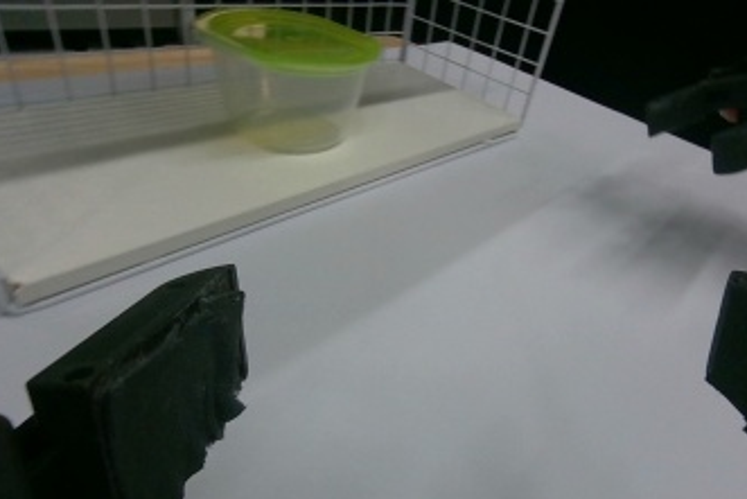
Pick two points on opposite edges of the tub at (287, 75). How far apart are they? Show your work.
Actual span ≈ 8.1 cm
Edge pixels: (215, 57), (354, 103)
Span in pixels = √((354 - 215)² + (103 - 57)²) = 146 px
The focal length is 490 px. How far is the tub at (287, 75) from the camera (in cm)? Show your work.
Distance = focal length × actual span / span in pixels = 490 × 8.1 / 146 = 27.2 cm
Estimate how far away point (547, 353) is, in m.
0.235
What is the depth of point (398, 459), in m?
0.175
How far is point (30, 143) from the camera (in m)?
0.254
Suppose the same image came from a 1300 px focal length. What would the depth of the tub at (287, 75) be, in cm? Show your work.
Distance = focal length × actual span / span in pixels = 1300 × 8.1 / 146 = 72.1 cm
